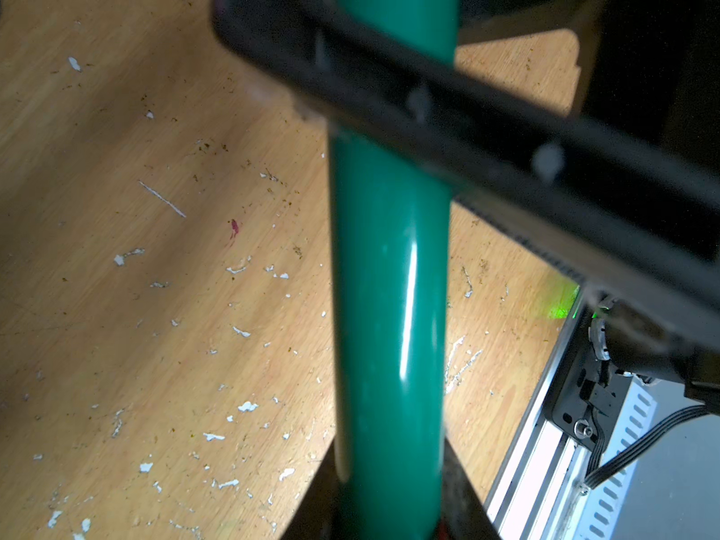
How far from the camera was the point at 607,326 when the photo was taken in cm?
25.8

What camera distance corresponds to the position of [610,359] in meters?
0.25

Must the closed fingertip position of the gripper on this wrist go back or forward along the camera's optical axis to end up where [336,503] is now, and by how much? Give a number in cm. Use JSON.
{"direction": "back", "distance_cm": 3.7}

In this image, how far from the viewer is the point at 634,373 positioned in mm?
256

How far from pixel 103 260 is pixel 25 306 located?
42 millimetres

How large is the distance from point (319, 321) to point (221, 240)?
8.1cm

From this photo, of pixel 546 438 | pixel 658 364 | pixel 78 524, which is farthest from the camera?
pixel 546 438

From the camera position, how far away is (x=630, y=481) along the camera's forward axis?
266 millimetres

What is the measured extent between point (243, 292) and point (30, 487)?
143 mm

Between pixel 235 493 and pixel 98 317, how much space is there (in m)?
0.13

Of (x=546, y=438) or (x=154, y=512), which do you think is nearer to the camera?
(x=154, y=512)

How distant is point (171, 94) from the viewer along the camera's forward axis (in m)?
0.20

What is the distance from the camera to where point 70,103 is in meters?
0.19

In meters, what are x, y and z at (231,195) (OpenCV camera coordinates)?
(-0.084, -0.046, 0.206)

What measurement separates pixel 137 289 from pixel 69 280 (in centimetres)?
3.3

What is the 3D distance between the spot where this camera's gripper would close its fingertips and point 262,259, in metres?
0.15

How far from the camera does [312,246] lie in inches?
8.54

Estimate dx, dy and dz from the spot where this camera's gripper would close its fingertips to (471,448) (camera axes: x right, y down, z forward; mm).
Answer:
(84, 84, 144)

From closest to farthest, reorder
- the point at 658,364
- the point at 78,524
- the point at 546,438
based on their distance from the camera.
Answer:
the point at 78,524 < the point at 658,364 < the point at 546,438

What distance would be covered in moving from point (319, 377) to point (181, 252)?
0.384 ft

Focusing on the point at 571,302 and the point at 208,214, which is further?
the point at 571,302

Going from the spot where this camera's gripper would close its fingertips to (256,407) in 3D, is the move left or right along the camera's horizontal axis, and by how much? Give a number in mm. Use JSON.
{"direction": "left", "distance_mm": 74}

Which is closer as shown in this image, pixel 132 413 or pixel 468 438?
pixel 132 413

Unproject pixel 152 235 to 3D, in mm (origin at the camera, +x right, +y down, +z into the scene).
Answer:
(-127, -20, 195)

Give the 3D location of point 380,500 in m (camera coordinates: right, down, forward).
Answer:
(0.003, 0.035, 0.048)

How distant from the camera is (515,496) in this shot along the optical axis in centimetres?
24.4

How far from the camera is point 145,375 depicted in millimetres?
190
